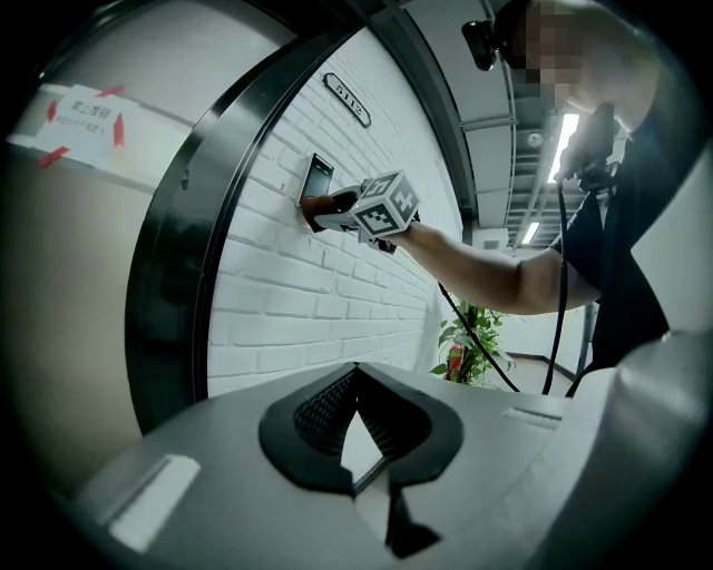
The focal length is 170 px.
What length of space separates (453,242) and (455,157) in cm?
303.2

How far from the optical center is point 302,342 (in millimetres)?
387

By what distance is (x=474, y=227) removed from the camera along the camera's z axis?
3523 mm

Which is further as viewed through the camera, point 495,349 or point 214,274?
point 495,349

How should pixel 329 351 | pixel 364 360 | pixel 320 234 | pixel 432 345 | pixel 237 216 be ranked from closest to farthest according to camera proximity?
pixel 237 216
pixel 320 234
pixel 329 351
pixel 364 360
pixel 432 345

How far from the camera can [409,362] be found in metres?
1.006

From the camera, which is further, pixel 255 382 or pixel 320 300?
pixel 320 300

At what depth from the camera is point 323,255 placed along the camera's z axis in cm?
42.7

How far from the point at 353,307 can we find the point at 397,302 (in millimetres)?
324

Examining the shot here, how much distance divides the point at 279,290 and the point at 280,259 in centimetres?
6.4

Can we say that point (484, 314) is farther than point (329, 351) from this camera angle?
Yes

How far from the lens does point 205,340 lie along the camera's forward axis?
0.218m

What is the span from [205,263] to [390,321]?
2.257 ft

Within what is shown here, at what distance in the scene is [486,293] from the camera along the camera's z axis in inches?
9.45

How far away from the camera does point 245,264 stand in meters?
0.280

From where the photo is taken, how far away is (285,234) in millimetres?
340

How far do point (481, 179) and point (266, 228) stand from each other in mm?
3173

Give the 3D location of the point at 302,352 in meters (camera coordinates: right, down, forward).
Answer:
(-0.136, 0.171, 0.387)

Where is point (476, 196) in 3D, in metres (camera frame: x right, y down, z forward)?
(2.197, -1.618, 2.540)

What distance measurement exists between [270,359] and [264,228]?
0.896 ft

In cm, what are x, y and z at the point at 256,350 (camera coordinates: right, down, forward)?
(-20.4, 13.6, 29.8)

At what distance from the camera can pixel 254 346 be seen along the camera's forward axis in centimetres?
29.5

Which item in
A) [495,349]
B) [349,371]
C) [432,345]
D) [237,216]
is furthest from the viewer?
[432,345]
